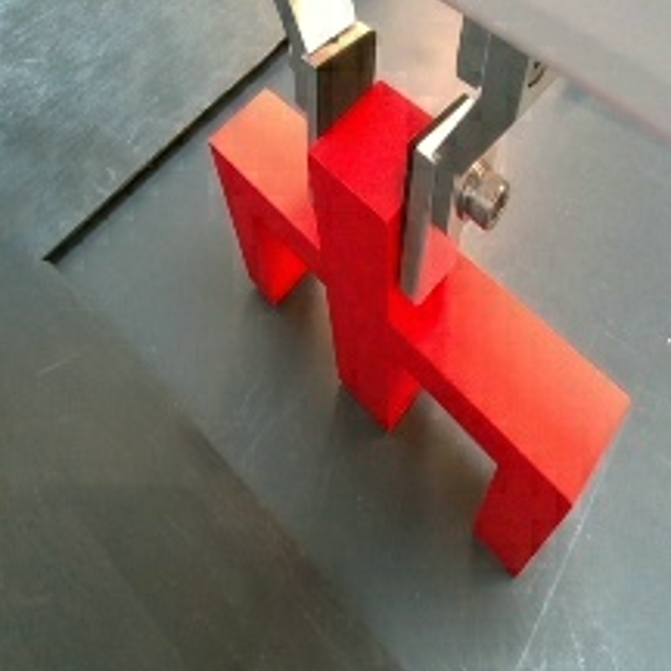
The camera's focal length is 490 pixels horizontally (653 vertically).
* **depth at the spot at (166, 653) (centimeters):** 12.6
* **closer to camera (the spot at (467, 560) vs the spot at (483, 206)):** spot at (483, 206)
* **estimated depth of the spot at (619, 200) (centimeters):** 24.8
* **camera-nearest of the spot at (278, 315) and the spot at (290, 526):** spot at (290, 526)
